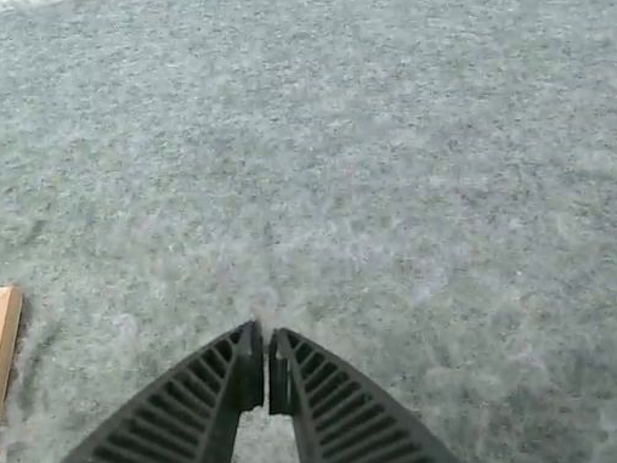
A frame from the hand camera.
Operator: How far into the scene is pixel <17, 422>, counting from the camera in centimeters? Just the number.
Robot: 19.6
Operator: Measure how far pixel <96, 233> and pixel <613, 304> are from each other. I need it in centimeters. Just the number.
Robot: 20.9
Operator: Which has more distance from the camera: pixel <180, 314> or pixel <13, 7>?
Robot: pixel <13, 7>
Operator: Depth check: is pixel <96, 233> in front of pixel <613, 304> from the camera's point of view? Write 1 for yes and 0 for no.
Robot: 0
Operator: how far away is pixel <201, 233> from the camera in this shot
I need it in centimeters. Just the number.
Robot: 23.6
